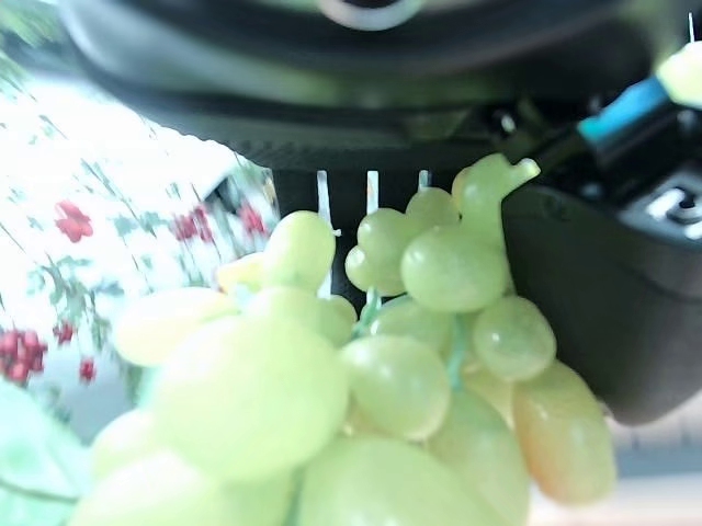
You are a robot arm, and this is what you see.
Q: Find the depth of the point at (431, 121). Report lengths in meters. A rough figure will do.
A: ~0.05 meters
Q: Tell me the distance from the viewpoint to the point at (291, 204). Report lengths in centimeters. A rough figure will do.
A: ~11 centimeters
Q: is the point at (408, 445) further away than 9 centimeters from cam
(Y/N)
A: N
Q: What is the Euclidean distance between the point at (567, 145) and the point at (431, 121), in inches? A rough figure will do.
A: ~1 inch
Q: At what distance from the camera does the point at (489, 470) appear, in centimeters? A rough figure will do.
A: ~6 centimeters
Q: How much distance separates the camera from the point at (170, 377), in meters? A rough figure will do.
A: ~0.05 meters
